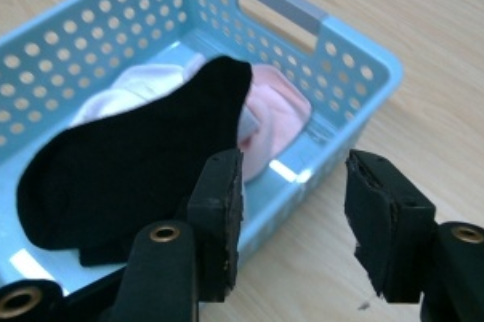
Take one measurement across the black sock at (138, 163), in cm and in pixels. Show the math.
Actual span ≈ 15.3 cm
Opposite edges: (19, 220), (237, 116)
Apparent span = √((237 - 19)² + (220 - 116)²) = 242 px
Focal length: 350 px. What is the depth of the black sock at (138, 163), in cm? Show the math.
Depth = focal length × actual span / apparent span = 350 × 15.3 / 242 = 22.1 cm
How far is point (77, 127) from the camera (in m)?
0.233
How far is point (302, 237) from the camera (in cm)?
24.3
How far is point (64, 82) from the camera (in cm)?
27.0
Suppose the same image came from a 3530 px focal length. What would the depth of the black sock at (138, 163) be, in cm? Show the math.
Depth = focal length × actual span / apparent span = 3530 × 15.3 / 242 = 223.2 cm
